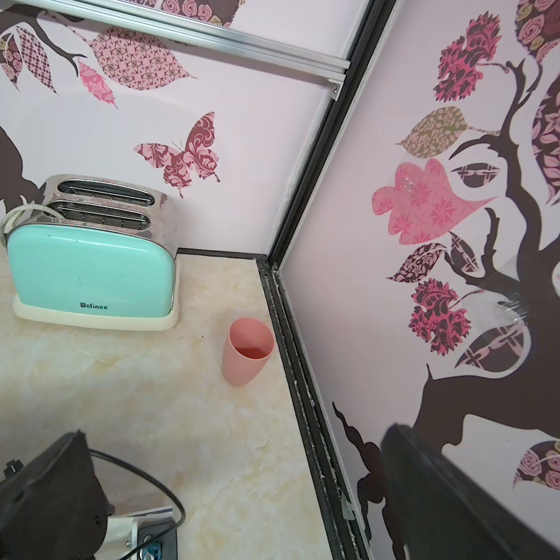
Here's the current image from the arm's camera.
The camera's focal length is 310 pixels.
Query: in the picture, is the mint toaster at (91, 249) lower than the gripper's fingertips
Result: No.
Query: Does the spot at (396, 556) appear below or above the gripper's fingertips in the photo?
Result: In the photo, the spot at (396, 556) is below the gripper's fingertips.
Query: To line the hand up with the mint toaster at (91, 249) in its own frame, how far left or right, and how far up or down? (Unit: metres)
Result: The gripper should go 0.217 m to the left and 0.093 m down.
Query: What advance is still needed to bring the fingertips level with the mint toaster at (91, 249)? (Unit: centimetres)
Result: 35.8 cm.
